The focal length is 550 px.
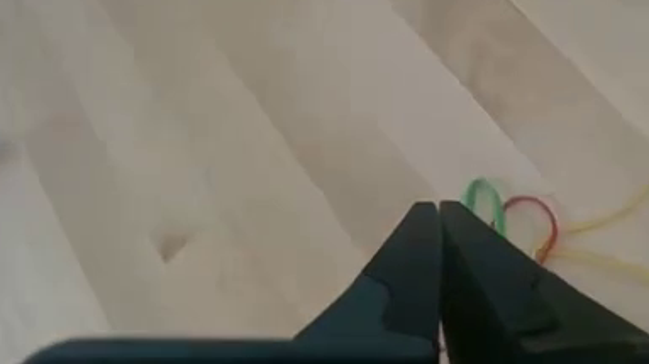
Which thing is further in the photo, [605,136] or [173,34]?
[173,34]

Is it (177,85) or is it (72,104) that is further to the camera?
(72,104)

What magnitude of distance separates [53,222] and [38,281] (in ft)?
0.116

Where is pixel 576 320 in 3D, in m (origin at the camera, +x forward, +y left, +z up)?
(0.061, -0.029, -0.016)

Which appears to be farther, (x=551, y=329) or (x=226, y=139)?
(x=226, y=139)

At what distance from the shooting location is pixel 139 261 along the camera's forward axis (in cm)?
32.4

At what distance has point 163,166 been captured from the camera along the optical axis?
1.084 feet

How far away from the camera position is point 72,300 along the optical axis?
1.099 feet

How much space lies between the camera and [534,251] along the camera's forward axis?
0.252 m

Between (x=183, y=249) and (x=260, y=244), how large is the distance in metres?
0.046

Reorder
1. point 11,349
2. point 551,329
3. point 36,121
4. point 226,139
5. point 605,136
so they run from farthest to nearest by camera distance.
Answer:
1. point 36,121
2. point 11,349
3. point 226,139
4. point 605,136
5. point 551,329

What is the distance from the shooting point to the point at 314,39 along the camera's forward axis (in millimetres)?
312

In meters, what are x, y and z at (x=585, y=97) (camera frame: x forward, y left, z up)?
(0.255, -0.127, 0.041)

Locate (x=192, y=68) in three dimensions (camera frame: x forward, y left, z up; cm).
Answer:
(33.7, 7.9, 6.9)

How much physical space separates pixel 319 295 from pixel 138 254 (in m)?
0.112

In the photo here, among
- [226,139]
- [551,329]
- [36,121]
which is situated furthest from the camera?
[36,121]

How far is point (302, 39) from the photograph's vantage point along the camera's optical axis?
31.4cm

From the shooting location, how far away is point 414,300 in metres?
0.067

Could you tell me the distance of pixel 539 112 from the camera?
261mm

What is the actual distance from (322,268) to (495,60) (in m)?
0.139

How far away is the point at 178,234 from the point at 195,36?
0.395 ft

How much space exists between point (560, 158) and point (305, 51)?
15.0cm

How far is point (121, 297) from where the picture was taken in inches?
12.75
